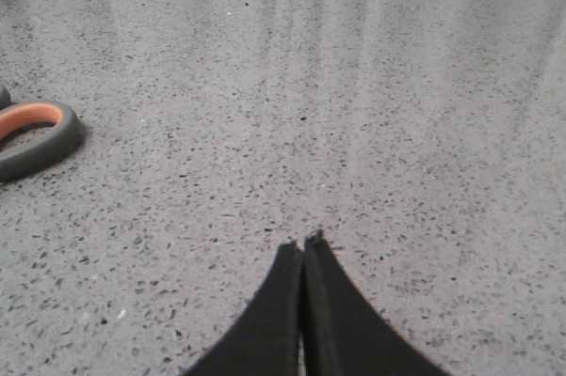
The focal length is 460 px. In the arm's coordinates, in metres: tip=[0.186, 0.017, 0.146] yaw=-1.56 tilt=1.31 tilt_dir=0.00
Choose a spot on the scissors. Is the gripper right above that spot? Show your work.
Scissors: pixel (28, 158)
Spot straight below the gripper: (306, 361)
Gap right in the image ≈ -0.117 m
Gap up in the image ≈ 0.085 m
Image right, in the arm's axes = (cos(yaw), sin(yaw)) = (cos(-1.56), sin(-1.56)) = (0.011, -1.000)
Image up, in the arm's axes = (-sin(yaw), cos(yaw)) = (1.000, 0.011)
Move = gap right * image right + gap up * image up = -0.117 * (0.011, -1.000) + 0.085 * (1.000, 0.011) = (0.084, 0.118) m
Goal = tip + move = (0.186, 0.017) + (0.084, 0.118) = (0.270, 0.135) m
Length of the move = sqrt(0.084^2 + 0.118^2) = 0.145 m
Lined up (within 0.02 m)? 0.145 >= 0.02, so no
